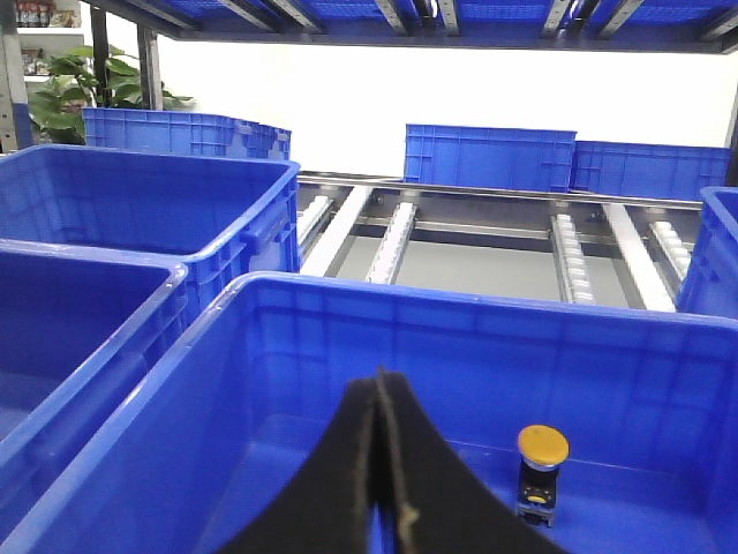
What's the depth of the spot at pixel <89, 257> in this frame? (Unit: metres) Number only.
0.544
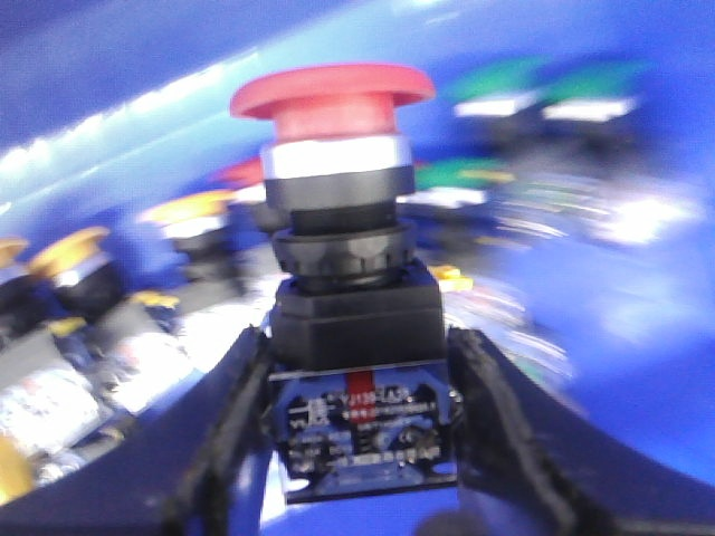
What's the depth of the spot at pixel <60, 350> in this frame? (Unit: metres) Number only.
0.231
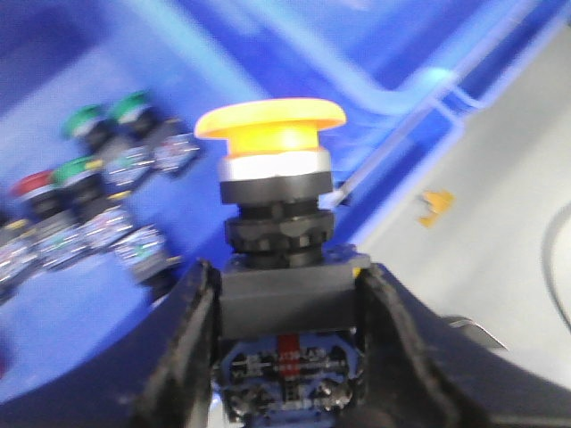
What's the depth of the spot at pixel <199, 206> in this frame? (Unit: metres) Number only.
0.394
